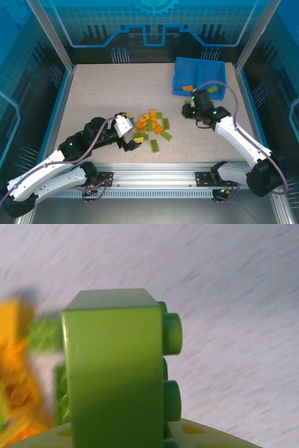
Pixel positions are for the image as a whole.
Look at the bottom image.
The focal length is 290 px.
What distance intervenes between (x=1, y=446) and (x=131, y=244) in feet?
0.718

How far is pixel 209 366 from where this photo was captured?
0.249 meters

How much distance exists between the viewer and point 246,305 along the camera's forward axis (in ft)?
0.820

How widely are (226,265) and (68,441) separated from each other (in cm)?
22.4

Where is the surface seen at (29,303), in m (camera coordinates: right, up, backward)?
(-0.128, 0.035, -0.297)

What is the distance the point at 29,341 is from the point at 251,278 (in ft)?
0.686

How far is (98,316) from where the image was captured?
5.5 cm

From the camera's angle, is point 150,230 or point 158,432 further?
point 150,230

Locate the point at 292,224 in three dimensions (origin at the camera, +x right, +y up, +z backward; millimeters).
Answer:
(120, 95, -251)

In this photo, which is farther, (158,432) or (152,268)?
(152,268)

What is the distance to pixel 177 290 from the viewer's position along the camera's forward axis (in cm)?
26.4

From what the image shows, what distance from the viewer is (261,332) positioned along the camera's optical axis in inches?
9.62

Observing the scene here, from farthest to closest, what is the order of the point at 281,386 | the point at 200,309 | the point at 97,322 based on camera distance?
the point at 200,309 → the point at 281,386 → the point at 97,322

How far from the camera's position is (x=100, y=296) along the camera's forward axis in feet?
0.239

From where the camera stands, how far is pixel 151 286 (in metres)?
0.270

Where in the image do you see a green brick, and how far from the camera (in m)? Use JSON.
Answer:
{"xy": [113, 366], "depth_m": 0.057}

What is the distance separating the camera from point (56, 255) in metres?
0.298

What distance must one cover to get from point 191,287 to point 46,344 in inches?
5.65
